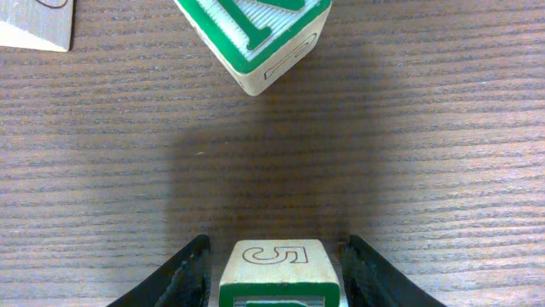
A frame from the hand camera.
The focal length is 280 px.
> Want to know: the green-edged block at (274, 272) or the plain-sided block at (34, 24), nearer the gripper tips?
It's the green-edged block that's closer.
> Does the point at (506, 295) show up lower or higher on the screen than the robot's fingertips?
The point at (506, 295) is lower in the picture.
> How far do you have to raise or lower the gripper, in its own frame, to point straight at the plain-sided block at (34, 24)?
It's 7.1 cm up in the gripper's frame.
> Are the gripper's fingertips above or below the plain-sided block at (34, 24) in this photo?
The gripper's fingertips appear below the plain-sided block at (34, 24) in the photo.
